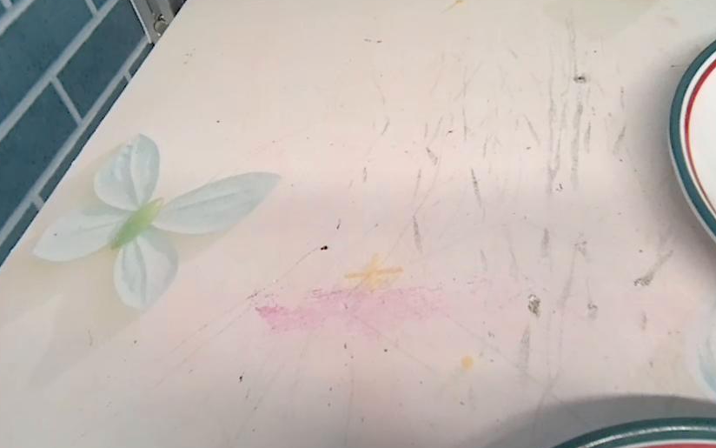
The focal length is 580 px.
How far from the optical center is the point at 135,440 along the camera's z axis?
0.22 meters

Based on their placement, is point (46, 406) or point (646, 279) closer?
point (646, 279)

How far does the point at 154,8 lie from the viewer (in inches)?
18.78

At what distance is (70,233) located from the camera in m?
0.30

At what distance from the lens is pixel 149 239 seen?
0.28 meters

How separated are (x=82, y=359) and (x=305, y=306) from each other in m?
0.09

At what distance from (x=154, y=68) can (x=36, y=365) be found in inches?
7.91

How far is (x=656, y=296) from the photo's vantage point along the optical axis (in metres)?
0.21

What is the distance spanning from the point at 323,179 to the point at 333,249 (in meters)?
0.04

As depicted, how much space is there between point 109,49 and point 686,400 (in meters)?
0.43

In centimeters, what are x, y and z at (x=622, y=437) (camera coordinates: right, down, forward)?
(7.7, 5.8, 16.6)

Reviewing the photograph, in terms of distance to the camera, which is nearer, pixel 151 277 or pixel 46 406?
pixel 46 406

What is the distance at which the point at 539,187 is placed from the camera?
0.830 feet

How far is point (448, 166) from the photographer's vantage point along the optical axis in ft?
0.90

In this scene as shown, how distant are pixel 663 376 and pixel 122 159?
282mm

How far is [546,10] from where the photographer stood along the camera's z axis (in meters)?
0.34

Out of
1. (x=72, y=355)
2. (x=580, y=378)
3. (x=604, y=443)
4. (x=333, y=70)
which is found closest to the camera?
(x=604, y=443)

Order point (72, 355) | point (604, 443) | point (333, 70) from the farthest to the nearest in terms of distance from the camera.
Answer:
point (333, 70)
point (72, 355)
point (604, 443)

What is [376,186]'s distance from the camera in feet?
0.90

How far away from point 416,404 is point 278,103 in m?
0.19

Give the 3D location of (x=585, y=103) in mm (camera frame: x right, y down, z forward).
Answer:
(113, -55, 282)

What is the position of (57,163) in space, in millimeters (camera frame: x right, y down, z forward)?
(-202, -38, 411)
